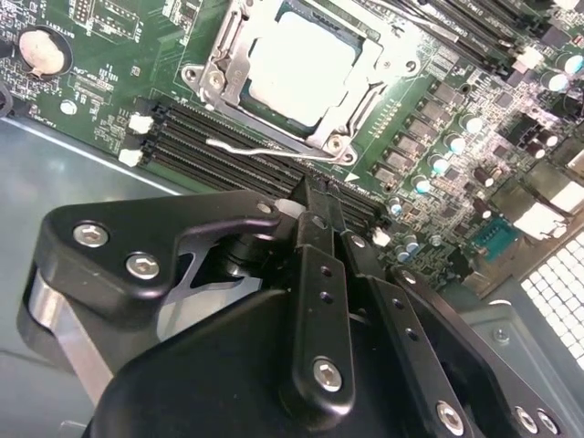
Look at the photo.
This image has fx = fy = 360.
The image puts the thin silver locking lever @ (x=265, y=151) at a depth of 7.9 inches.
The cpu cover @ (x=221, y=69) has a depth from the camera of 6.9 inches.
Of point (x=307, y=101) and point (x=245, y=351), the camera is farther from point (x=307, y=101).
The estimated depth of point (x=163, y=374) from the camera is 2.2 inches.
The image puts point (x=568, y=298) at a depth of 7.0 inches.
Measured in 3D, the distance from the thin silver locking lever @ (x=265, y=151) to point (x=574, y=221) is 6.7 inches.
